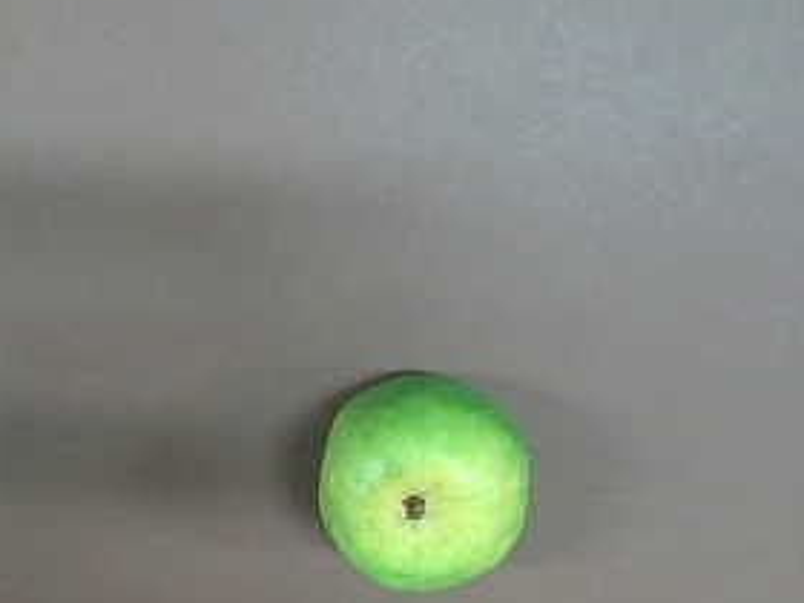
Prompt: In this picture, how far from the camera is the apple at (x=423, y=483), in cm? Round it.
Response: Depth: 38 cm.

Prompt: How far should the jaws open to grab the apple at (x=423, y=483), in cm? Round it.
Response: Best guess: 8 cm.

